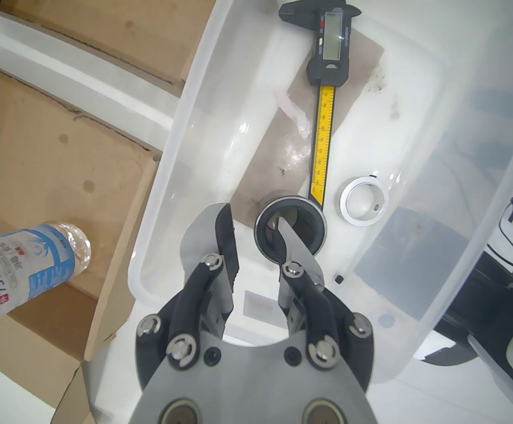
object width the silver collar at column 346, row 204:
1.9 in
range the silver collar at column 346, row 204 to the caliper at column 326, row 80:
4.5 in
